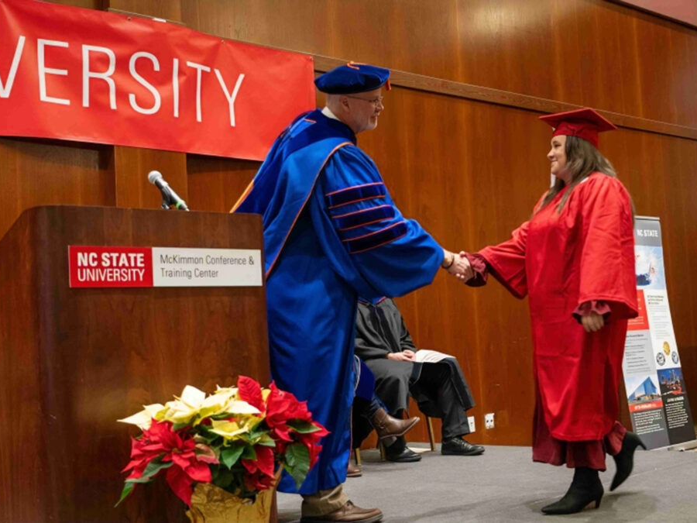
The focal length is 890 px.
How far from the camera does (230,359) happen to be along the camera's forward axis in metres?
2.18

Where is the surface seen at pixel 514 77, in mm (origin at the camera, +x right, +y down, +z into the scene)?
(1322, -1466, 7057)

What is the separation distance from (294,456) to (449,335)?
4.39 meters

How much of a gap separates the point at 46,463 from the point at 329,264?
115 cm

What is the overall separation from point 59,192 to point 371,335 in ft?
6.04

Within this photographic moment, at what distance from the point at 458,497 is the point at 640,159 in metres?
5.55

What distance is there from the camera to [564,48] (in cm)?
755

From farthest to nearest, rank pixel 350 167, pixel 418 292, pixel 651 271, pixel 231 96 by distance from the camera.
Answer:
pixel 651 271, pixel 418 292, pixel 231 96, pixel 350 167

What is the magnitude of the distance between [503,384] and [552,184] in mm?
3512

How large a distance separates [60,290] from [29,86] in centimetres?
276

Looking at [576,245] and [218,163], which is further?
[218,163]

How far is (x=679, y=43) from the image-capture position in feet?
28.9

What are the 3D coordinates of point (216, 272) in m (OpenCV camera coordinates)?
(-0.32, 0.03, 2.17)

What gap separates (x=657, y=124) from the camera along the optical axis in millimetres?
8365

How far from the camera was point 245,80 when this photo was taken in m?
5.24

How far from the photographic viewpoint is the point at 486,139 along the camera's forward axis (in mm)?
6750

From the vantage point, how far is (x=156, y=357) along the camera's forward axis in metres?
2.06

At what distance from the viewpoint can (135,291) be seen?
79.9 inches

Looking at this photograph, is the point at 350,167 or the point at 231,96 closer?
the point at 350,167

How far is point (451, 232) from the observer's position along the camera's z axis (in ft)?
21.1

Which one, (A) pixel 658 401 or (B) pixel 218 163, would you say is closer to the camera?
(B) pixel 218 163

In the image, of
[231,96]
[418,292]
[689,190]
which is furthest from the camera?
[689,190]

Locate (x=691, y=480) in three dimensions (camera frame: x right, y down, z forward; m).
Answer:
(1.40, 0.90, 3.61)
